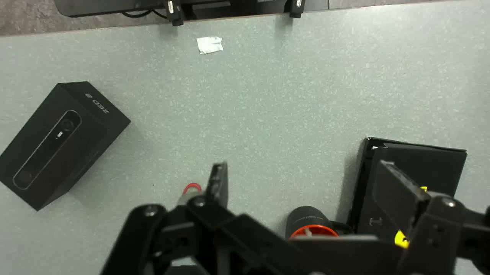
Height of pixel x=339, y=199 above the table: 0.0 cm
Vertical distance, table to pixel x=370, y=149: 3.8 cm
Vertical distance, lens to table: 48.1 cm
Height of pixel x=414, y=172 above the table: 5.1 cm
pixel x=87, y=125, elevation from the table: 9.7 cm
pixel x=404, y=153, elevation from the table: 5.3 cm
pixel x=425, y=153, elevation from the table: 4.8 cm
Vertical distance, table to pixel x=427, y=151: 4.7 cm
